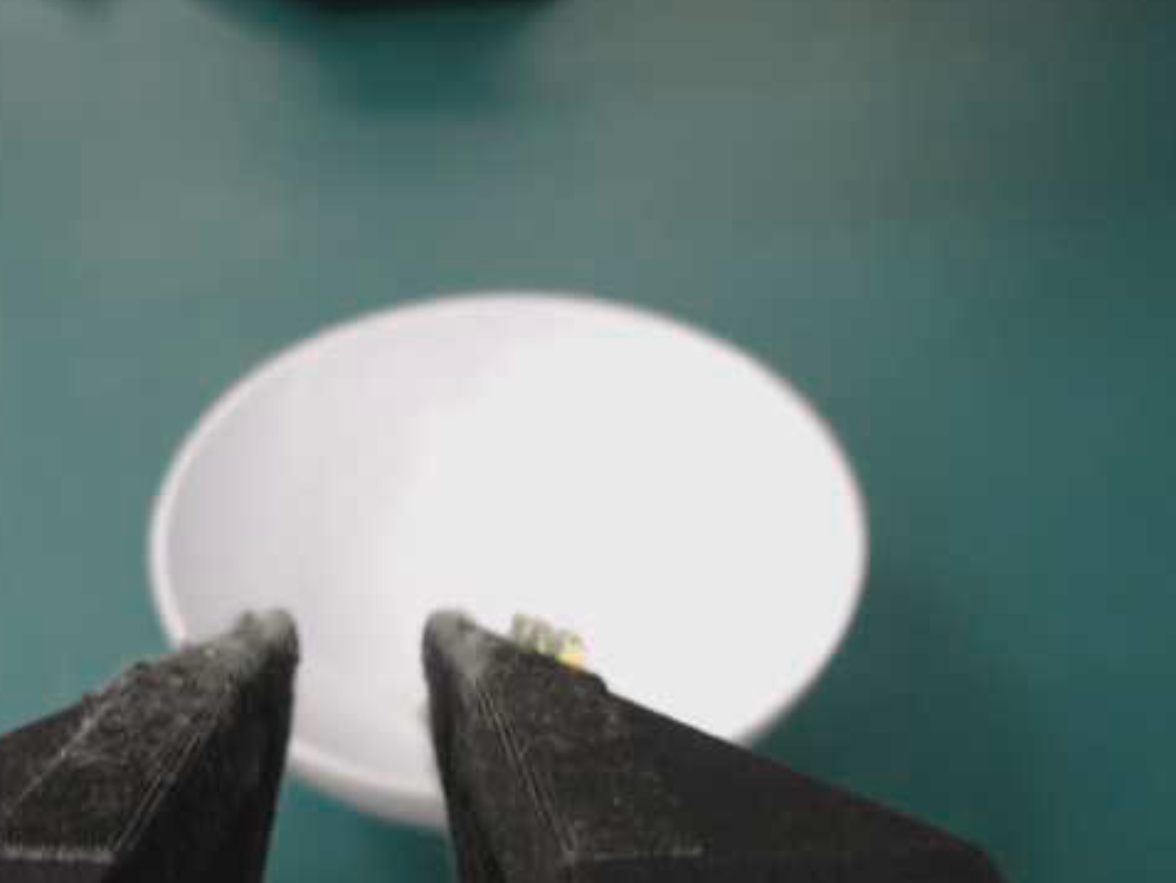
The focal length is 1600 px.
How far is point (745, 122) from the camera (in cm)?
56.4
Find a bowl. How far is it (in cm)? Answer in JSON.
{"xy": [511, 511], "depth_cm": 41.0}
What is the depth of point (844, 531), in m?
0.34
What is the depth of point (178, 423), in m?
0.47
